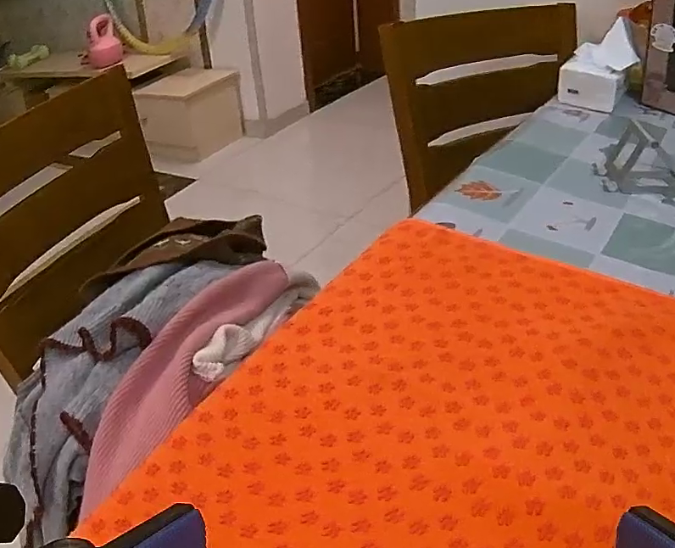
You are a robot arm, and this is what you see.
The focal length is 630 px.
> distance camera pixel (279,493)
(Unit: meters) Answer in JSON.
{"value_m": 0.398}
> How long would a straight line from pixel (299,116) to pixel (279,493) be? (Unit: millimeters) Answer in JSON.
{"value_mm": 2889}
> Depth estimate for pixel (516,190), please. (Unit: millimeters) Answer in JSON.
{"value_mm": 704}
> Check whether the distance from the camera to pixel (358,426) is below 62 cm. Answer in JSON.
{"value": true}
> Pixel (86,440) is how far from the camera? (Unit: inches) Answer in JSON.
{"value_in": 28.3}
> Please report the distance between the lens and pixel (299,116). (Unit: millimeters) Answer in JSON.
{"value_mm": 3128}
